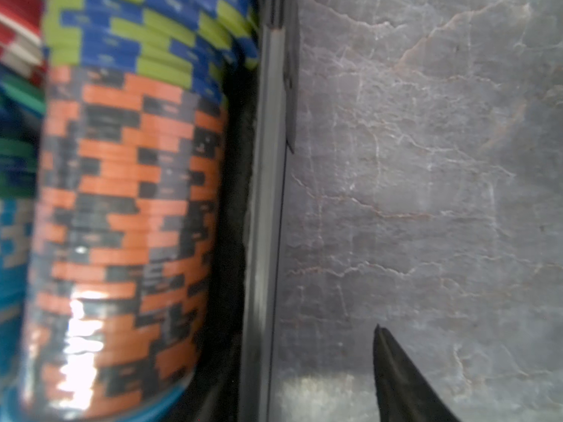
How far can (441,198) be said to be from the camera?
0.102 metres

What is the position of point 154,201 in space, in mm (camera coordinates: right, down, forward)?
(-30, -2, 64)

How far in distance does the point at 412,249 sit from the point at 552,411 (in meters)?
0.088

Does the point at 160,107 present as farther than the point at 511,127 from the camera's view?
No

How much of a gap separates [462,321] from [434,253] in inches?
1.17

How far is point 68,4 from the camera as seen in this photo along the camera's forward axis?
60mm

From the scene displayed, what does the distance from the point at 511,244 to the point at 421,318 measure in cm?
4.9

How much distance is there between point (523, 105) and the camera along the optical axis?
0.097 m

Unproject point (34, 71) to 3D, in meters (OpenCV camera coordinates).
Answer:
(-0.068, -0.036, 0.076)

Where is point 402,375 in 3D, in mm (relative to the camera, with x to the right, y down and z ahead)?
(34, 43, 69)

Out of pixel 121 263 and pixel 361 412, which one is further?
pixel 361 412

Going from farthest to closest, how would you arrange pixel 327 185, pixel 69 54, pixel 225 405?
pixel 327 185
pixel 225 405
pixel 69 54

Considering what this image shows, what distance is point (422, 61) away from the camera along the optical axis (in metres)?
0.101

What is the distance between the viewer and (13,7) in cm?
6.5

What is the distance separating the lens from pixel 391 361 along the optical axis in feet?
0.244

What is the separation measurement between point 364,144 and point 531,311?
9.8 cm

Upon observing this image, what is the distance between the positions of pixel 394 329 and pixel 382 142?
2.92 inches

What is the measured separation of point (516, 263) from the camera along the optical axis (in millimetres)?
99

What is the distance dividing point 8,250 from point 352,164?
10.9 centimetres

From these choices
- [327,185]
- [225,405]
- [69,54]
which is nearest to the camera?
[69,54]

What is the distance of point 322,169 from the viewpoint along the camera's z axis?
0.347ft

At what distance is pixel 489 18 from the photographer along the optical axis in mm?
98
